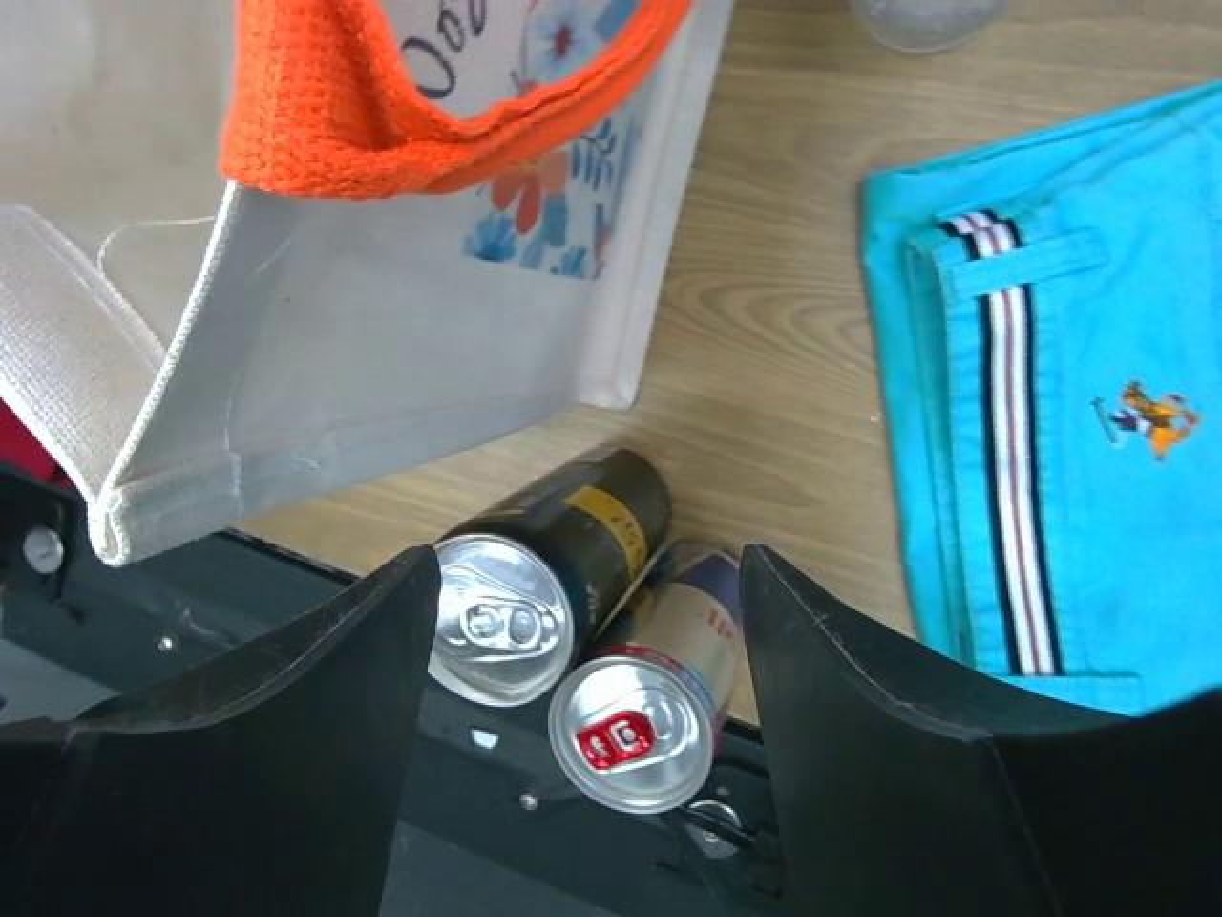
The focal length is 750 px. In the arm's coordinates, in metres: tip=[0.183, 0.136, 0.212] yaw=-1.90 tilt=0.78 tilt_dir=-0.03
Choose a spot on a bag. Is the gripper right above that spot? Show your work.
Bag: pixel (308, 335)
Spot straight below the gripper: (729, 448)
Error right in the picture ~ -0.050 m
Error up in the picture ~ 0.045 m
Picture right, in the arm's axes = (cos(yaw), sin(yaw)) = (cos(-1.90), sin(-1.90)) = (-0.323, -0.946)
Picture up, in the arm's axes = (-sin(yaw), cos(yaw)) = (0.946, -0.323)
Move = error right * picture right + error up * picture up = -0.050 * (-0.323, -0.946) + 0.045 * (0.946, -0.323) = (0.059, 0.033) m
New position = tip + move = (0.183, 0.136) + (0.059, 0.033) = (0.242, 0.169) m
Length of the move = sqrt(0.059**2 + 0.033**2) = 0.068 m
Lined up (within 0.02 m)? 0.068 >= 0.02, so no
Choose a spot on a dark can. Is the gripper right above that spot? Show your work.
Dark can: pixel (541, 568)
Spot straight below the gripper: (729, 448)
Error right in the picture ~ -0.033 m
Error up in the picture ~ -0.019 m
Picture right, in the arm's axes = (cos(yaw), sin(yaw)) = (cos(-1.90), sin(-1.90)) = (-0.323, -0.946)
Picture up, in the arm's axes = (-sin(yaw), cos(yaw)) = (0.946, -0.323)
Move = error right * picture right + error up * picture up = -0.033 * (-0.323, -0.946) + (-0.019) * (0.946, -0.323) = (-0.007, 0.037) m
New position = tip + move = (0.183, 0.136) + (-0.007, 0.037) = (0.176, 0.173) m
Length of the move = sqrt((-0.007)**2 + 0.037**2) = 0.038 m
Lined up (within 0.02 m)? 0.038 >= 0.02, so no
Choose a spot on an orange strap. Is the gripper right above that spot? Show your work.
Orange strap: pixel (333, 119)
Spot straight below the gripper: (729, 448)
Error right in the picture ~ -0.018 m
Error up in the picture ~ 0.071 m
Picture right, in the arm's axes = (cos(yaw), sin(yaw)) = (cos(-1.90), sin(-1.90)) = (-0.323, -0.946)
Picture up, in the arm's axes = (-sin(yaw), cos(yaw)) = (0.946, -0.323)
Move = error right * picture right + error up * picture up = -0.018 * (-0.323, -0.946) + 0.071 * (0.946, -0.323) = (0.073, -0.006) m
New position = tip + move = (0.183, 0.136) + (0.073, -0.006) = (0.256, 0.130) m
Length of the move = sqrt(0.073**2 + (-0.006)**2) = 0.073 m
Lined up (within 0.02 m)? 0.073 >= 0.02, so no
